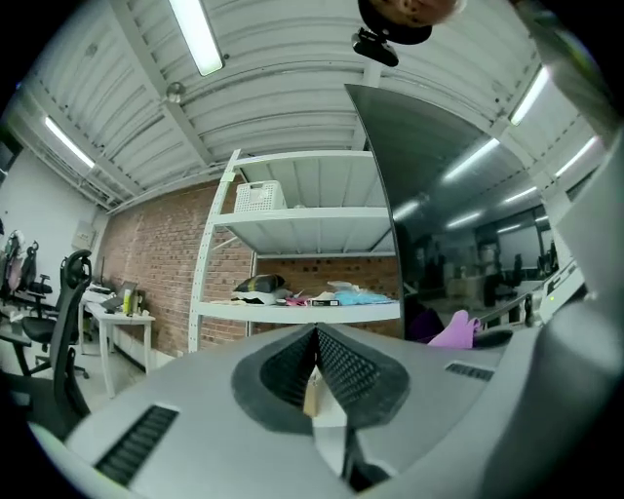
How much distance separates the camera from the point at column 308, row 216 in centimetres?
61.8 cm

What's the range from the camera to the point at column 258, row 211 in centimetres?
64.5 cm

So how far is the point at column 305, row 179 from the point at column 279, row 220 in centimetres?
51.4 cm

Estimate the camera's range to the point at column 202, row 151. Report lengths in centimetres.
144.4 cm

